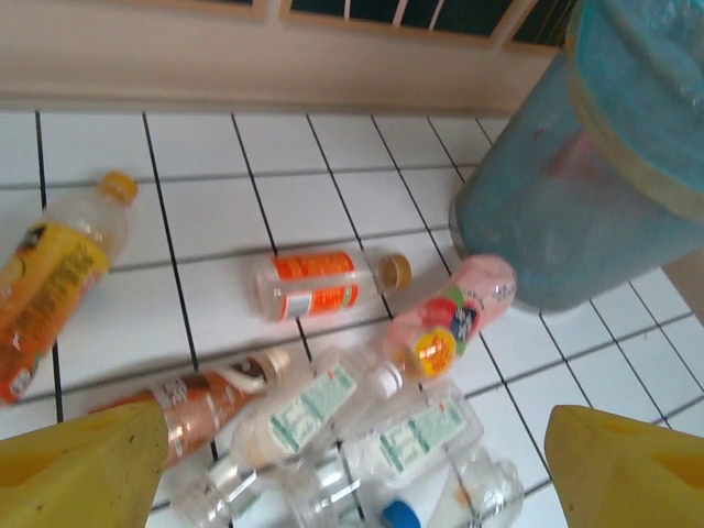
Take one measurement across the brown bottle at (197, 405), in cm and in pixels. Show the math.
True size ≈ 4.9 cm
Edge pixels: (186, 376), (211, 439)
Size in pixels = sqrt((211 - 186)^2 + (439 - 376)^2) = 68 px
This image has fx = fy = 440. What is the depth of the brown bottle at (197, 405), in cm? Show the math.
Distance from the camera = focal length * true size / size in pixels = 440 * 4.9 / 68 = 31.7 cm
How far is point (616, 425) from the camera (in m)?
0.080
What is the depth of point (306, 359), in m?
0.405
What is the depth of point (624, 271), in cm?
43.3
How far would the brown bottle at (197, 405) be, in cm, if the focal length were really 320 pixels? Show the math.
Distance from the camera = focal length * true size / size in pixels = 320 * 4.9 / 68 = 23.1 cm
